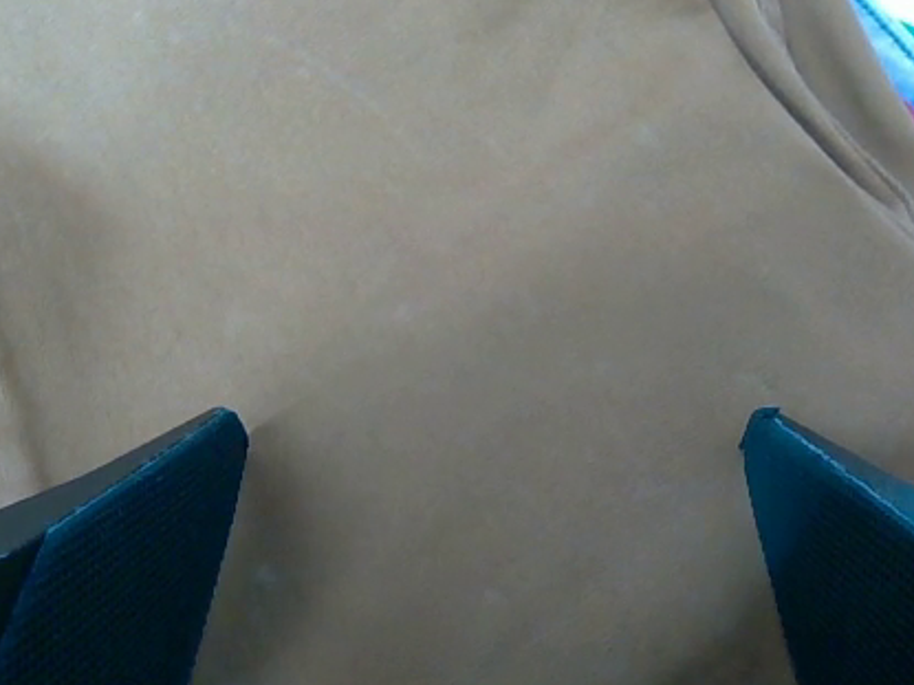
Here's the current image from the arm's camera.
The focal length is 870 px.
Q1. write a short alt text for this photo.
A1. a close-up of soft tan fabric with a dark gripper finger in each lower corner.

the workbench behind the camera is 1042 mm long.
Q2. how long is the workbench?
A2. the workbench is 1042 mm long.

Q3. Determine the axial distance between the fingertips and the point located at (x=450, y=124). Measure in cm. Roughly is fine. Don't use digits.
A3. Seven centimetres

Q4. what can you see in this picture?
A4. a smooth brown cloth fills most of the view, with a fold or seam at the upper right, a bit of something bright blue in the top right corner, and two dark blue gripper fingers at the bottom.

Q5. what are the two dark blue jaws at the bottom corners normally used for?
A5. gripping and picking things up

